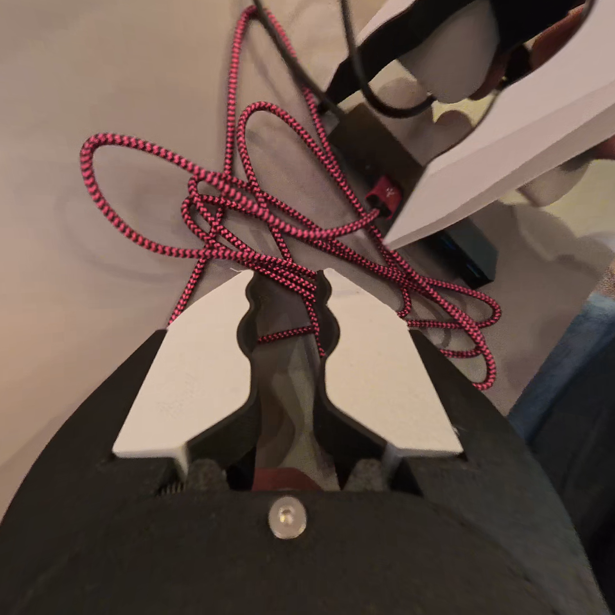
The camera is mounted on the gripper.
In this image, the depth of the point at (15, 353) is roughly 11.3 cm.
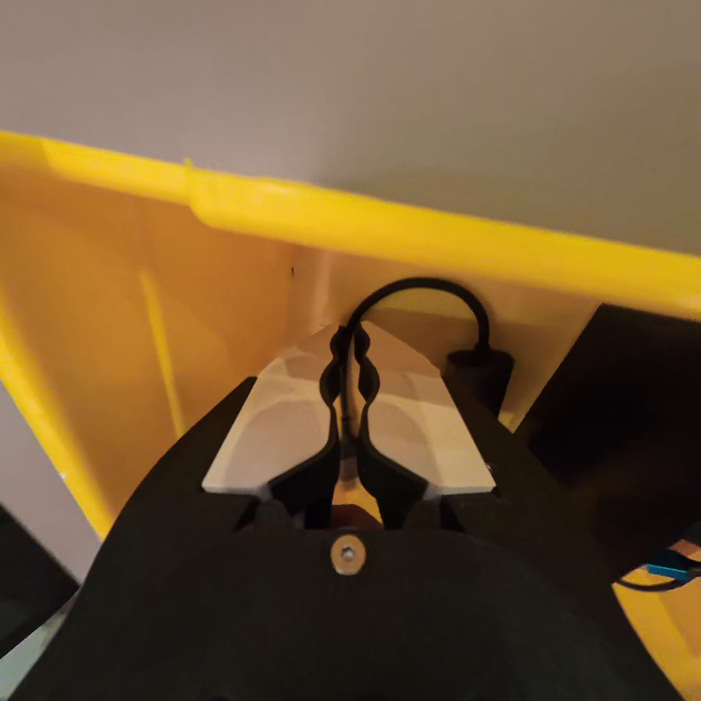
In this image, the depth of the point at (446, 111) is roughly 10.0 cm.
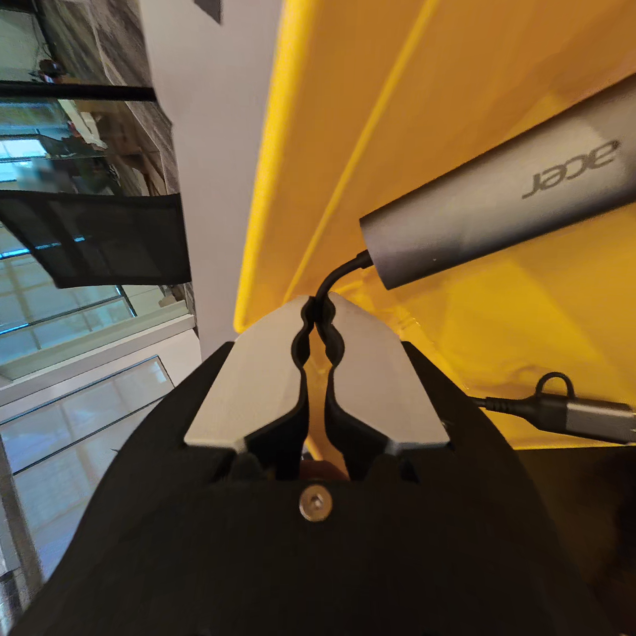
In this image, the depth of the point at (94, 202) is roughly 66.3 cm.
